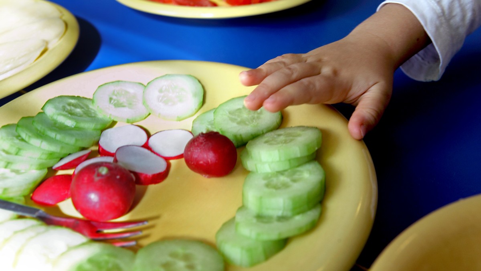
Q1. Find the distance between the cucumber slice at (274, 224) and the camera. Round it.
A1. ~30 cm

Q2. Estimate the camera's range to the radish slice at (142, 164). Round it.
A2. ~37 cm

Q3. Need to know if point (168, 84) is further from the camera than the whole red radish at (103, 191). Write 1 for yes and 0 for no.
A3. 1

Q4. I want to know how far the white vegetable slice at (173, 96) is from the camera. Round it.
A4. ~41 cm

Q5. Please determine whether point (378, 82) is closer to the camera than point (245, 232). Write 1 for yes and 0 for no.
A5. 0

